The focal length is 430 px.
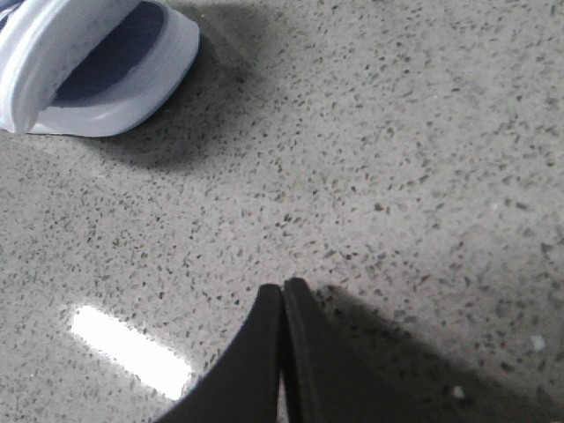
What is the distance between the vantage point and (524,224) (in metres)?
0.114

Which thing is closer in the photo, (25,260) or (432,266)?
(432,266)

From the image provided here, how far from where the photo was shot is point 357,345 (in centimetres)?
12.2

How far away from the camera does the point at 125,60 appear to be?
0.614 feet

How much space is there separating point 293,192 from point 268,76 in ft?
0.201

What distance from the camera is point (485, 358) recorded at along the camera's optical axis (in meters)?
0.106

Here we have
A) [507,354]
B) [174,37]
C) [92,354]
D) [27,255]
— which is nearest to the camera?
[507,354]

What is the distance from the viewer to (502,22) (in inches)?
5.60

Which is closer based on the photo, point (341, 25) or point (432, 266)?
point (432, 266)

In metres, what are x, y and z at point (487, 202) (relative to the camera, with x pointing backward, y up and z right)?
(-0.121, 0.000, 0.057)

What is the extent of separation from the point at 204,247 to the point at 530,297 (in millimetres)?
108

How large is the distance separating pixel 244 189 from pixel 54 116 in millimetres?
96

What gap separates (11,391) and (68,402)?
37 mm

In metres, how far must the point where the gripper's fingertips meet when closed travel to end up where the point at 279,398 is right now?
0.021

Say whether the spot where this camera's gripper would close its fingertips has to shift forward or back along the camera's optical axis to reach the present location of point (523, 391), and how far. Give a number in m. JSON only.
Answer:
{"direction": "back", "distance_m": 0.017}

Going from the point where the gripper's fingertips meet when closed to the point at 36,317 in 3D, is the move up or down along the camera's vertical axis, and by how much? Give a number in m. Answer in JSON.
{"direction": "down", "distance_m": 0.020}

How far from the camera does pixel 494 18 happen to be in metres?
0.145

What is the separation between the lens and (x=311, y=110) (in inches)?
6.59

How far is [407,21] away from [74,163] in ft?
0.589

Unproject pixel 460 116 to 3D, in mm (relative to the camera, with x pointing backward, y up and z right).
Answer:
(-136, 27, 55)

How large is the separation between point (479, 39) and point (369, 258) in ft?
0.269

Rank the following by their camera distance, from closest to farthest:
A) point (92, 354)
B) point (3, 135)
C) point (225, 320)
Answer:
1. point (225, 320)
2. point (92, 354)
3. point (3, 135)

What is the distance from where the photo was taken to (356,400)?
0.065 m

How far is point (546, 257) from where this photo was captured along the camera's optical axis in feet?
0.357

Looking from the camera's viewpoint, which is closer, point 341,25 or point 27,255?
point 341,25

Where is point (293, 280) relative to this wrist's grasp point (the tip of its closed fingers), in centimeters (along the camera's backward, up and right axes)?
(-0.2, 1.0, 0.1)

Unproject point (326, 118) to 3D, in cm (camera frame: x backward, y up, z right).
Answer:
(-16.2, 3.2, 1.6)
